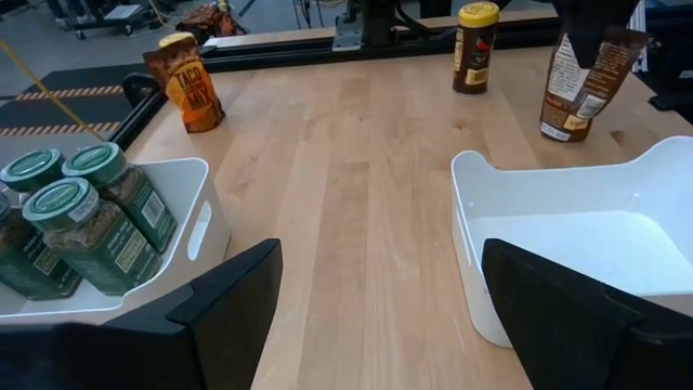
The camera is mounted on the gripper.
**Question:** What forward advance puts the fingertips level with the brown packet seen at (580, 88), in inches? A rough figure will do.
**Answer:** 11 in

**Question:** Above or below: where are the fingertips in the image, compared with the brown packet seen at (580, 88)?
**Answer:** below

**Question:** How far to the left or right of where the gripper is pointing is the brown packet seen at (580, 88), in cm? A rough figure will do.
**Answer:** 22 cm to the right

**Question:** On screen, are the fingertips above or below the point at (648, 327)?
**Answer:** above

